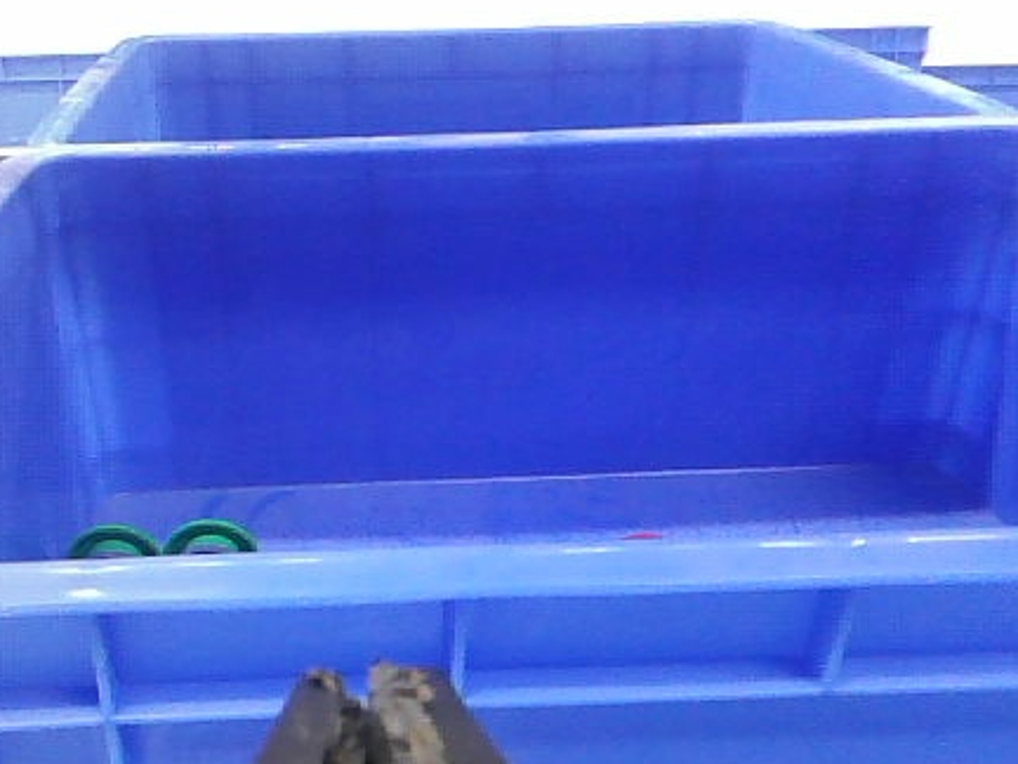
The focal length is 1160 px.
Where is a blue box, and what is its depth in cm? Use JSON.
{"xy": [262, 88], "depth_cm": 75.9}
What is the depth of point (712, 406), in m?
0.531
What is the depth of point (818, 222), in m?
0.490
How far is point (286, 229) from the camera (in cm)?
47.9
